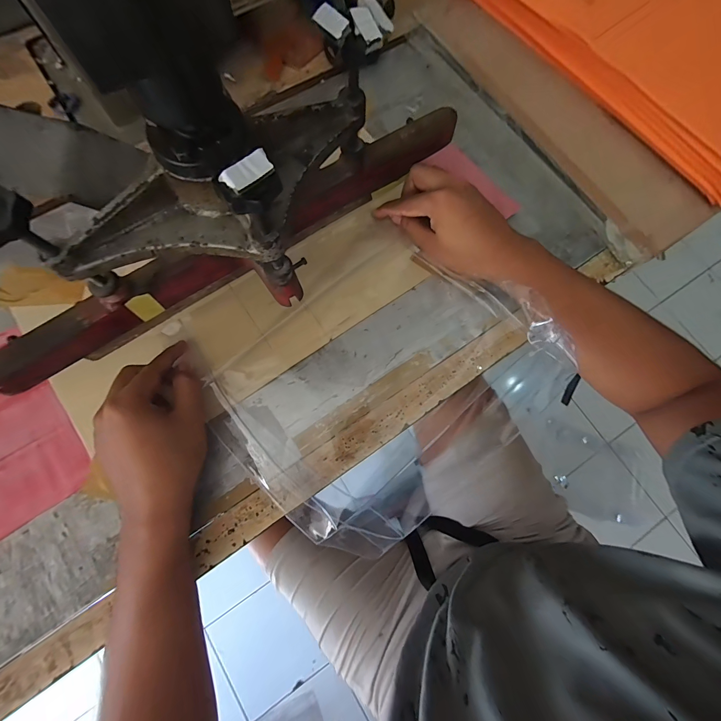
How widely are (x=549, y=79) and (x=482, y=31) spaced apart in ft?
0.410

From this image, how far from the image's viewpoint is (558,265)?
1.088 feet

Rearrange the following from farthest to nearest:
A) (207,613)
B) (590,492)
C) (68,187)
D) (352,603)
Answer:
(590,492) → (207,613) → (352,603) → (68,187)

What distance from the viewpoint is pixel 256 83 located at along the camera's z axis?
42.6cm

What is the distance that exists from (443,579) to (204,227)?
48.8cm

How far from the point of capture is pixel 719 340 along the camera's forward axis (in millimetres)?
1387

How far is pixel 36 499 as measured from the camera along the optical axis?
30.1cm

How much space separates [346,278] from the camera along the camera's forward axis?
368mm

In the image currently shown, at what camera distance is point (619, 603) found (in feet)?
0.827

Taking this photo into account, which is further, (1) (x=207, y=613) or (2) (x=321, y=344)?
(1) (x=207, y=613)

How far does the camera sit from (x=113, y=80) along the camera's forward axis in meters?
0.146

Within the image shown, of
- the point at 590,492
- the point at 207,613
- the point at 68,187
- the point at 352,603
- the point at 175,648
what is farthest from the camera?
the point at 590,492

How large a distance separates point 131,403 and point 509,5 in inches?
26.46

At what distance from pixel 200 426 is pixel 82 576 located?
16.7 cm

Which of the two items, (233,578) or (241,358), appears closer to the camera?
(241,358)

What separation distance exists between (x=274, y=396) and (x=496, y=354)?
24.3 centimetres

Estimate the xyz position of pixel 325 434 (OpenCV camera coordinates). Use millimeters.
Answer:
(-35, 74, 325)

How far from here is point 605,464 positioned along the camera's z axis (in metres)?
1.148

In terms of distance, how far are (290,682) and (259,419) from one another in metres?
1.274

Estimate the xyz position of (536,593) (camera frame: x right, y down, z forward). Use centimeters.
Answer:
(17.3, 23.0, 32.1)

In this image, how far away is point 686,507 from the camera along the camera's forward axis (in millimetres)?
277

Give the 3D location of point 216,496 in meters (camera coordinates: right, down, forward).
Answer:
(-0.134, 0.127, 0.302)
